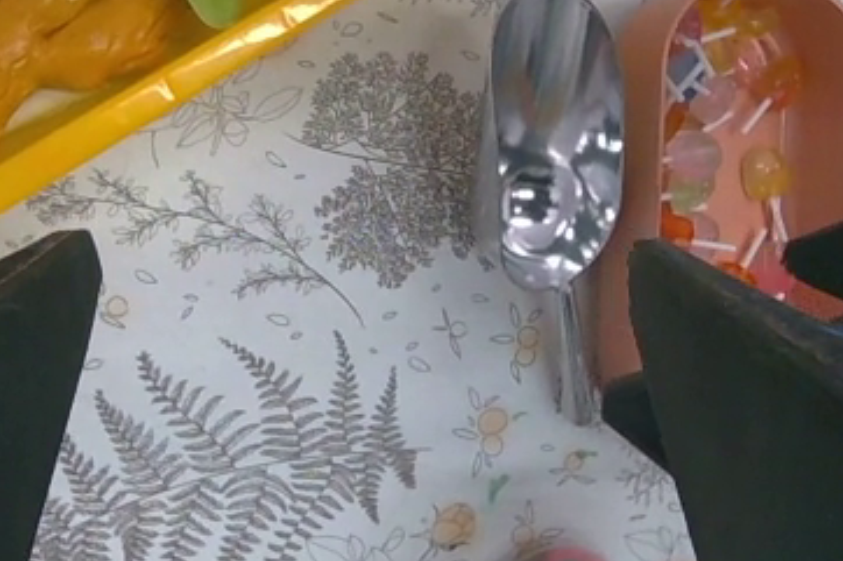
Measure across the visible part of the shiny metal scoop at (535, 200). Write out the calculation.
Physical size: about 5.3 cm
Edge pixels: (476, 194), (618, 209)
Size in pixels = sqrt((618 - 476)^2 + (209 - 194)^2) = 143 px
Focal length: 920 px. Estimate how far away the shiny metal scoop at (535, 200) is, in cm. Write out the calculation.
Depth = focal length * physical size / size in pixels = 920 * 5.3 / 143 = 34.1 cm
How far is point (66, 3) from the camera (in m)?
0.281
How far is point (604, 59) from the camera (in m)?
0.313
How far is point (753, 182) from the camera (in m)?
0.394
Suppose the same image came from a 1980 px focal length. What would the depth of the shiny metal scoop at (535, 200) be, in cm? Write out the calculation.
Depth = focal length * physical size / size in pixels = 1980 * 5.3 / 143 = 73.4 cm
